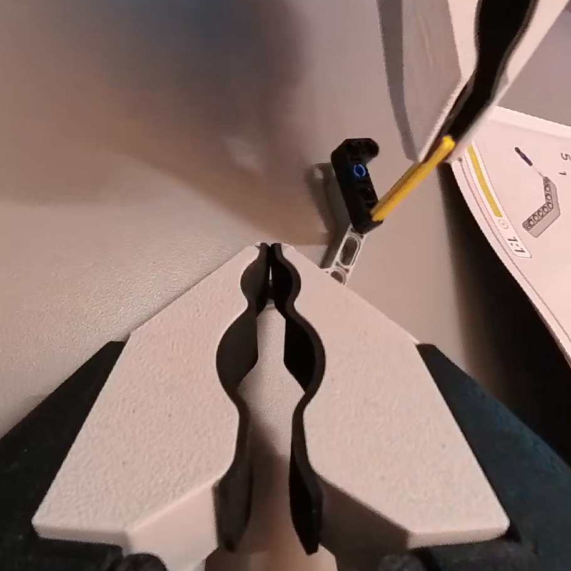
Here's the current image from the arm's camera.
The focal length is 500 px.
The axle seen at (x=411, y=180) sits 145 millimeters from the camera.
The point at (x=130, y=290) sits 138 millimeters from the camera.
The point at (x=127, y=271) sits 139 millimeters from the camera.
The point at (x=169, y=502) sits 66 millimeters from the camera.
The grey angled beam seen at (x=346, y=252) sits 174 millimeters from the camera.
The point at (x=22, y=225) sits 130 millimeters from the camera.
